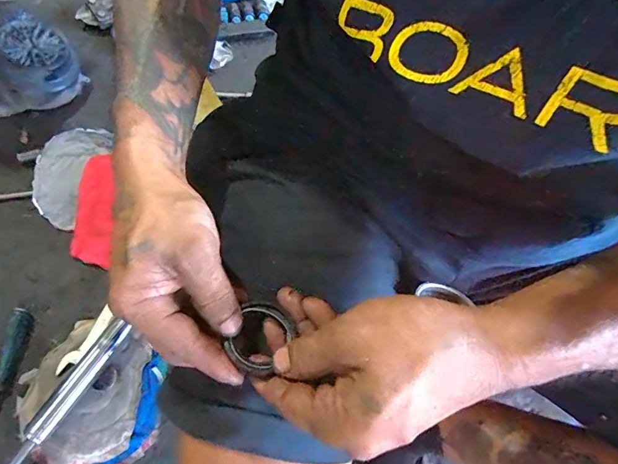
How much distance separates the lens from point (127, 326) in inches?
20.14

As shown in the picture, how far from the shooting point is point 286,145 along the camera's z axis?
1.042 feet

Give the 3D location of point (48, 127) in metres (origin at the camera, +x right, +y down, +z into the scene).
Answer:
(-0.463, -0.185, 0.670)

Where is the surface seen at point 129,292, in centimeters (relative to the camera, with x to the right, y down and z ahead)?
(-9.8, 3.3, 21.1)

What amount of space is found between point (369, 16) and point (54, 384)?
1.775ft

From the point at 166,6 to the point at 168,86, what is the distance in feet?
0.193

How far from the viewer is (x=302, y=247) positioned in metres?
0.291

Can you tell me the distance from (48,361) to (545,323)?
0.557 metres

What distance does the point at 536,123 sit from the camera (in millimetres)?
221

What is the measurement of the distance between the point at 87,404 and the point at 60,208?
0.291 metres

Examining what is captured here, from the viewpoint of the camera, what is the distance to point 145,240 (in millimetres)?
210

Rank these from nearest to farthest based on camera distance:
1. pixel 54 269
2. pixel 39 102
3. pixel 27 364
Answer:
1. pixel 27 364
2. pixel 54 269
3. pixel 39 102

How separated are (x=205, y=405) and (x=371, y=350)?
0.415 feet

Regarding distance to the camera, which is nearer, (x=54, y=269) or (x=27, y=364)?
(x=27, y=364)

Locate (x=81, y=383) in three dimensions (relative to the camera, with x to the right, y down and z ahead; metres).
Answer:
(-0.281, 0.187, 0.473)

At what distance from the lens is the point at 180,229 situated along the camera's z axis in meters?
0.215

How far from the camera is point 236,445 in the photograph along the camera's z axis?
0.820 feet

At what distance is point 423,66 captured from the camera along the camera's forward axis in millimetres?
234

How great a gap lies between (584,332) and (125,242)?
0.221m

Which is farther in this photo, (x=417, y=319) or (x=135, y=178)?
(x=135, y=178)

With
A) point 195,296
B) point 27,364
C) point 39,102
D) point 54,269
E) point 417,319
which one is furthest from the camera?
point 39,102

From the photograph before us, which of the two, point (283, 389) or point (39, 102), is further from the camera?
point (39, 102)

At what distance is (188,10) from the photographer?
28.6 cm
